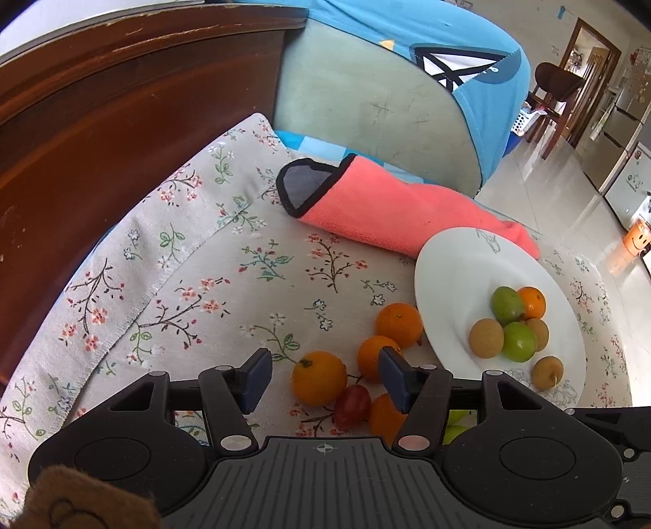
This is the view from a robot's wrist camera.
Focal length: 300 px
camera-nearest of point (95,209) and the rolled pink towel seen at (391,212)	Point (95,209).
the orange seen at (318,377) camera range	15.8 centimetres.
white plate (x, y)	(456,269)
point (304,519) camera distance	3.8 centimetres.
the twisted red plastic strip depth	Not found.
